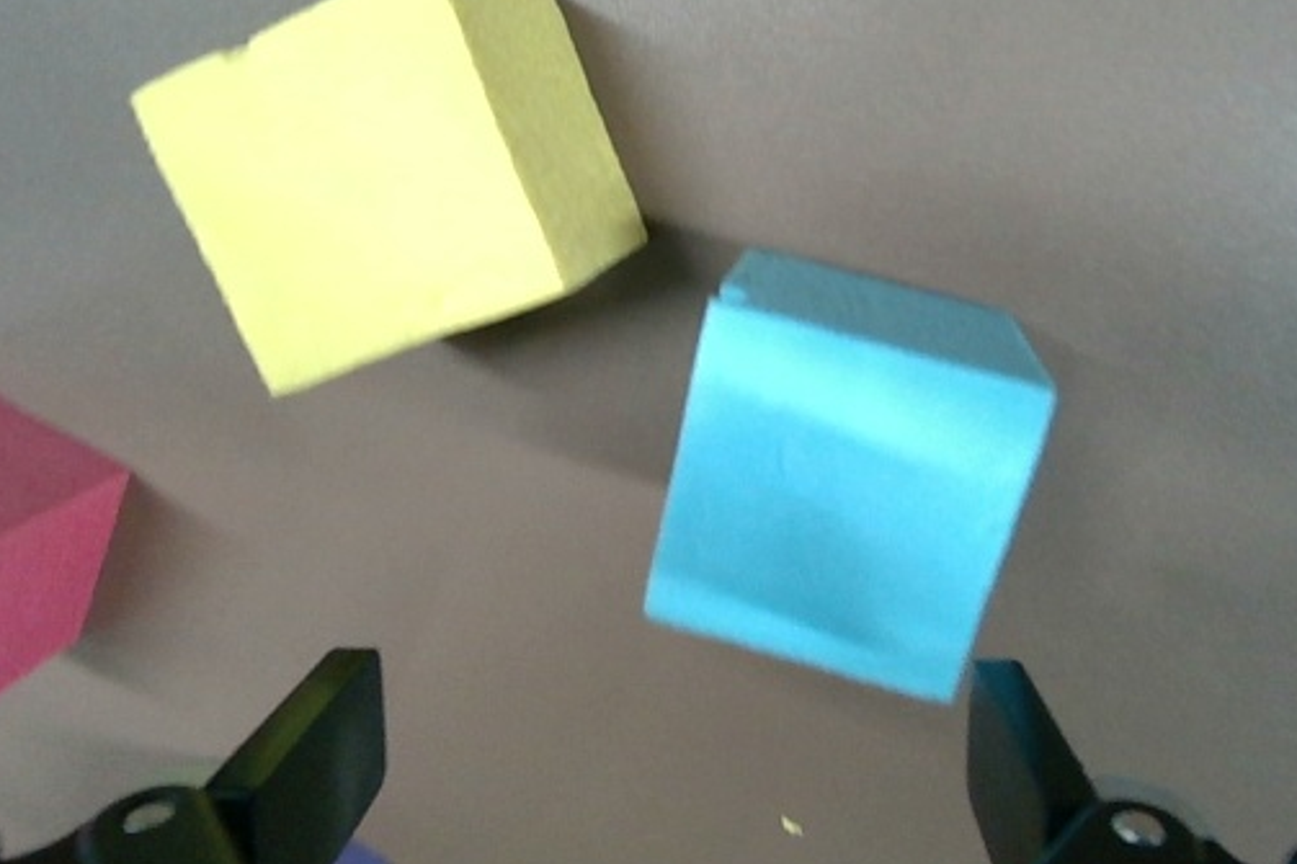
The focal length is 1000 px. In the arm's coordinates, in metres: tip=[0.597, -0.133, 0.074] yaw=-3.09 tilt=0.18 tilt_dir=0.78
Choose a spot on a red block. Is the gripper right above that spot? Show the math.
Red block: pixel (14, 504)
Where the gripper would land: (741, 524)
Gap right in the image ≈ -0.169 m
Gap up in the image ≈ 0.010 m
Image right, in the arm's axes = (cos(yaw), sin(yaw)) = (cos(-3.09), sin(-3.09)) = (-0.999, -0.052)
Image up, in the arm's axes = (-sin(yaw), cos(yaw)) = (0.052, -0.999)
Move = gap right × image right + gap up × image up = -0.169 × (-0.999, -0.052) + 0.010 × (0.052, -0.999) = (0.169, -0.001) m
Target = tip + move = (0.597, -0.133) + (0.169, -0.001) = (0.766, -0.134) m
Distance to move = √(0.169² + (-0.001)²) = 0.169 m
Lined up (within 0.02 m)? 0.169 ≥ 0.02, so no
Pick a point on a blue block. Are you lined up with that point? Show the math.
Blue block: pixel (867, 413)
Where the gripper would land: (741, 524)
Gap right in the image ≈ 0.030 m
Gap up in the image ≈ 0.046 m
Image right, in the arm's axes = (cos(yaw), sin(yaw)) = (cos(-3.09), sin(-3.09)) = (-0.999, -0.052)
Image up, in the arm's axes = (-sin(yaw), cos(yaw)) = (0.052, -0.999)
Move = gap right × image right + gap up × image up = 0.030 × (-0.999, -0.052) + 0.046 × (0.052, -0.999) = (-0.028, -0.048) m
Target = tip + move = (0.597, -0.133) + (-0.028, -0.048) = (0.569, -0.181) m
Distance to move = √((-0.028)² + (-0.048)²) = 0.056 m
Lined up (within 0.02 m)? 0.056 ≥ 0.02, so no
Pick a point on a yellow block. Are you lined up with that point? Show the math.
Yellow block: pixel (390, 174)
Where the gripper would land: (741, 524)
Gap right in the image ≈ -0.051 m
Gap up in the image ≈ 0.087 m
Image right, in the arm's axes = (cos(yaw), sin(yaw)) = (cos(-3.09), sin(-3.09)) = (-0.999, -0.052)
Image up, in the arm's axes = (-sin(yaw), cos(yaw)) = (0.052, -0.999)
Move = gap right × image right + gap up × image up = -0.051 × (-0.999, -0.052) + 0.087 × (0.052, -0.999) = (0.055, -0.084) m
Target = tip + move = (0.597, -0.133) + (0.055, -0.084) = (0.652, -0.217) m
Distance to move = √(0.055² + (-0.084)²) = 0.100 m
Lined up (within 0.02 m)? 0.100 ≥ 0.02, so no
